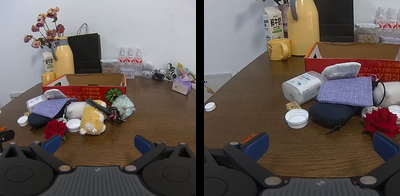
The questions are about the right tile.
(1) Is the white bottle cap at 296,117 nearer to the camera than the red rose at 382,121, or the other way round?
Solution: the red rose
(2) Please estimate how far the black paper bag at 333,11 lies from the brown wooden table at 240,100. No need to be exact.
Solution: 61 centimeters
(3) If I'm looking through this camera, how far away is the yellow thermos jug at 303,19? No need to be exact.
Solution: 62 centimeters
(4) what is distance between the red rose at 382,121 and the dark zip pouch at 333,114
No need to be exact.
Solution: 8 centimeters
(5) What's the spatial distance between the yellow thermos jug at 303,19 and the purple woven cloth at 346,91? No need to be exact.
Solution: 46 centimeters
